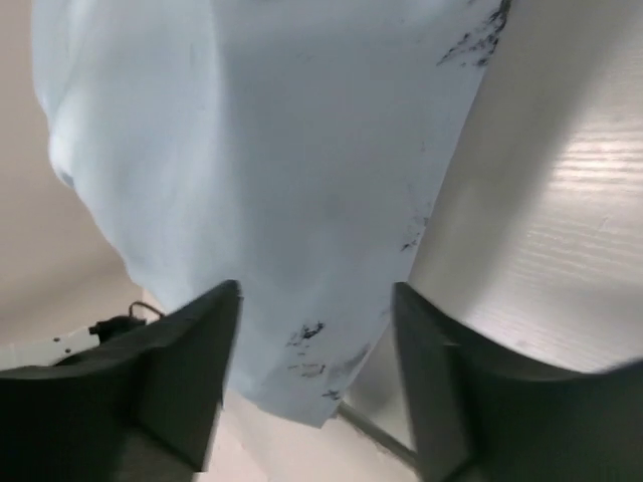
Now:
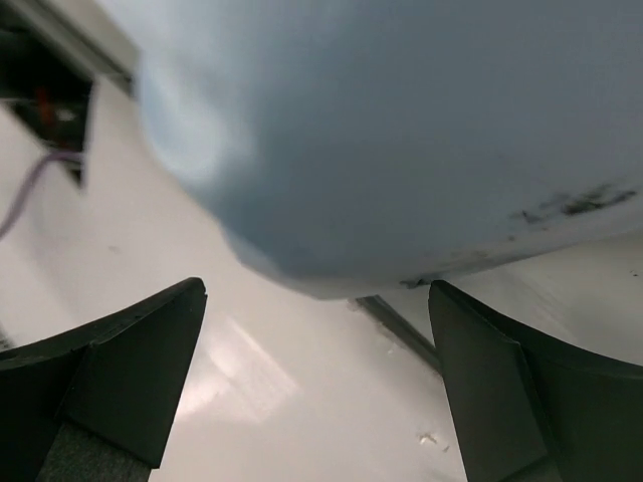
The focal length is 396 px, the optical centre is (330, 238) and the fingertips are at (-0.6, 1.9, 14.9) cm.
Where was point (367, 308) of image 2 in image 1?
[370, 435]
